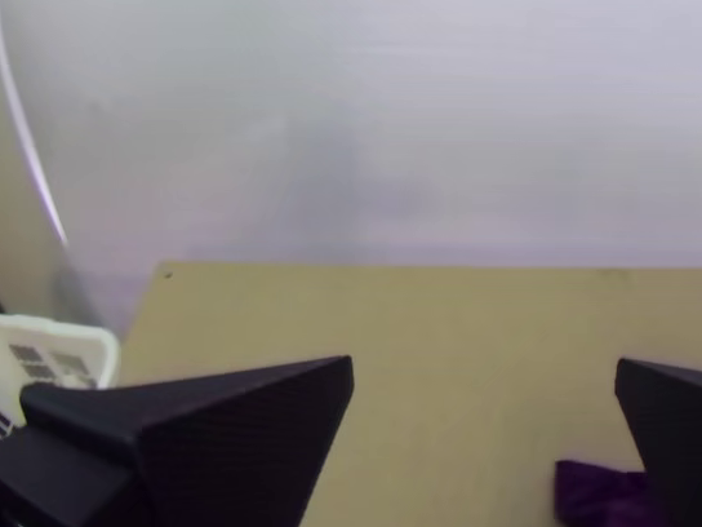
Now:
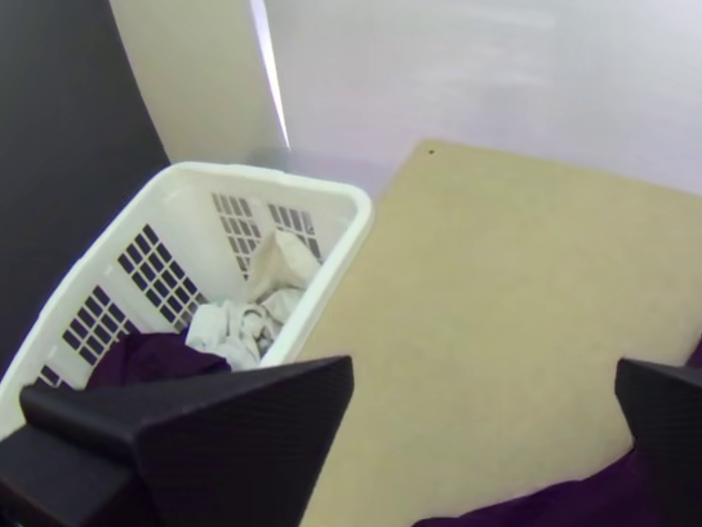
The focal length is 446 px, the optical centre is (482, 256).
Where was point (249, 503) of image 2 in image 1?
on the gripper
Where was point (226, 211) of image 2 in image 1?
[24, 358]
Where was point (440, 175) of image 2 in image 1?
[176, 302]
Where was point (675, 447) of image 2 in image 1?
on the gripper
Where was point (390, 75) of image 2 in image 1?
[137, 193]
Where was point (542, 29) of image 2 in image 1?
[254, 124]
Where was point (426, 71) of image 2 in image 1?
[165, 185]
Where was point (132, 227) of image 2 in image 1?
out of view
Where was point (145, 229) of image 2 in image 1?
out of view
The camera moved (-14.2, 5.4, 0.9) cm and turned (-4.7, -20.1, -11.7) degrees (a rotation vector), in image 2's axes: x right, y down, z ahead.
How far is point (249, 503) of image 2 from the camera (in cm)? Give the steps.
Same point in image 1: it moves with the camera, so can't triangulate
Depth ≈ 6.0 cm
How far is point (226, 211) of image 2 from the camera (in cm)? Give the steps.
Same point in image 1: (24, 358)
Lens distortion: too large to triangulate
Depth ≈ 58.3 cm
